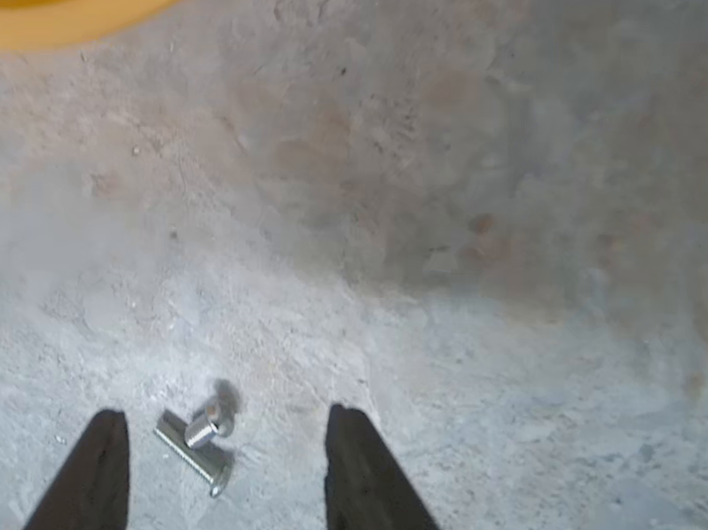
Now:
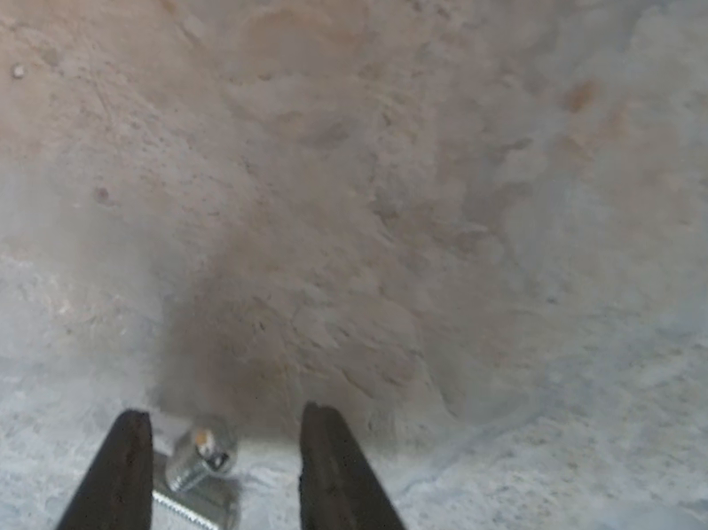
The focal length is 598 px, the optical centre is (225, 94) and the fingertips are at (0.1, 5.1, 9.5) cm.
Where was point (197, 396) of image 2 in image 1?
[213, 383]
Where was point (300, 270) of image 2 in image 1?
[291, 308]
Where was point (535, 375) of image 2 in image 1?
[445, 415]
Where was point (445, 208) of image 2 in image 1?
[390, 283]
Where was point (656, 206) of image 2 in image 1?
[532, 307]
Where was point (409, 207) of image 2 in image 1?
[366, 278]
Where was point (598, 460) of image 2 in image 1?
[489, 492]
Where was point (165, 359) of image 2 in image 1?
[196, 353]
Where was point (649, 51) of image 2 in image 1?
[528, 201]
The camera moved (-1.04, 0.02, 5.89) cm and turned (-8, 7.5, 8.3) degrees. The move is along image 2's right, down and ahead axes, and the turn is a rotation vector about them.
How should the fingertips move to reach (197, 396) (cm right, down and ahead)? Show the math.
Match in image 1: (213, 383)
Lens distortion: small
Without the rotation = (213, 383) rotated by (8, -7.5, -8.3) degrees = (171, 292)
Parallax in y = 292 - 396 = -104 px
Pixels from centre = 292 - 94 = 198 px
Depth = (focal length · move down - pixels from centre · move ahead) / parallax = (598 · 0.02 - 198 · 5.89) / (-104) = (11.96 - 1166.22) / (-104) = -1154.26 / (-104) = 11.1 cm
Right of the camera ≈ -0.5 cm
Down from the camera ≈ 5.3 cm
Offset = (right, down, depth) - fingertips = (-0.5, 5.3, 11.1) - (0.1, 5.1, 9.5) = (-0.6, 0.2, 1.6) cm
Would closing now pinch that exact spot? maybe
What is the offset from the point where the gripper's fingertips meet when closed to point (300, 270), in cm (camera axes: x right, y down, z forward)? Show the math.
Match in image 1: (291, 308)
Lens distortion: small
Without the rotation = (291, 308) rotated by (8, -7.5, -8.3) degrees = (235, 211)
Parallax in x = 235 - 300 = -65 px
Pixels from centre = 235 - 225 = 10 px
Depth = (focal length · move right - pixels from centre · move ahead) / parallax = (598 · (-1.04) - 10 · 5.89) / (-65) = (-621.92 - 58.9) / (-65) = -680.82 / (-65) = 10.5 cm
Right of the camera ≈ 1.3 cm
Down from the camera ≈ 2.9 cm
Offset = (right, down, depth) - fingertips = (1.3, 2.9, 10.5) - (0.1, 5.1, 9.5) = (1.2, -2.2, 1.0) cm
Would closing now pinch that exact spot? no
